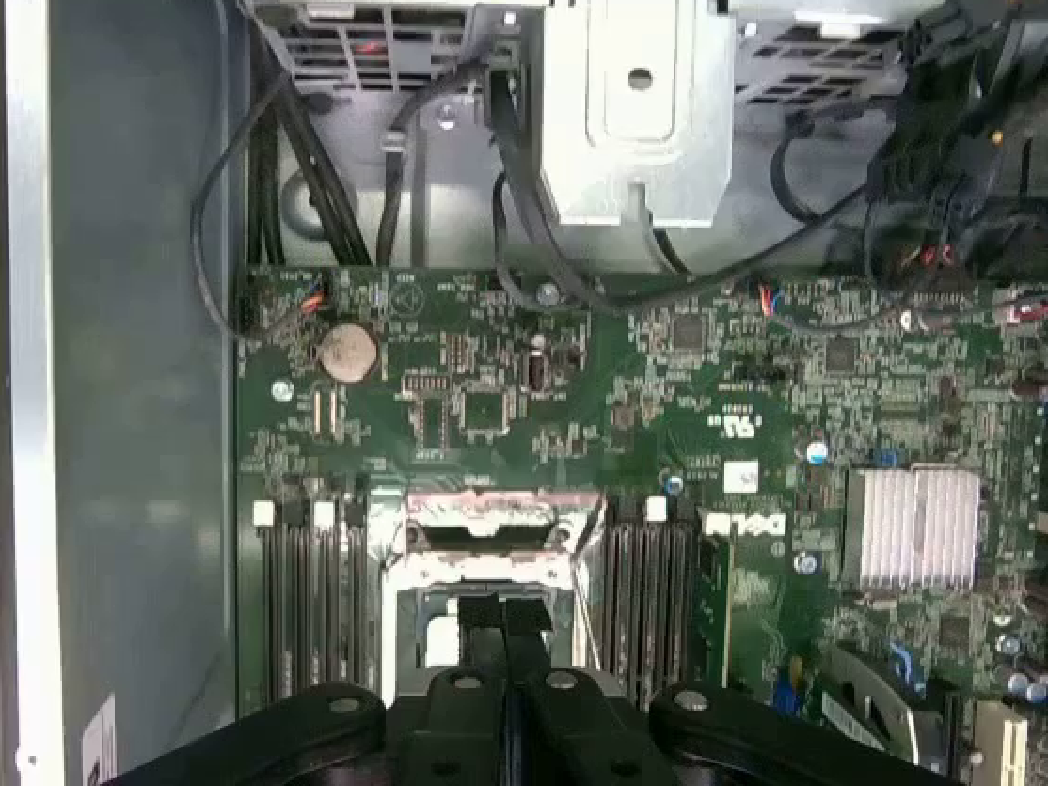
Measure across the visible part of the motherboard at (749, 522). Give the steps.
Actual size ≈ 30.8 cm
Edges: (237, 505), (1036, 532)
Size in pixels = √((1036 − 237)² + (532 − 505)²) = 799 px
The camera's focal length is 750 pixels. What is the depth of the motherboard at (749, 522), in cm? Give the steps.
Distance from the camera = focal length × actual size / size in pixels = 750 × 30.8 / 799 = 28.9 cm
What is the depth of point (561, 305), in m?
0.278
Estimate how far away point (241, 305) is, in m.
0.270
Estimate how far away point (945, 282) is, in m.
0.281
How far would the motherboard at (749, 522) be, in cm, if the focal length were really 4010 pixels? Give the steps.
Distance from the camera = focal length × actual size / size in pixels = 4010 × 30.8 / 799 = 154.6 cm
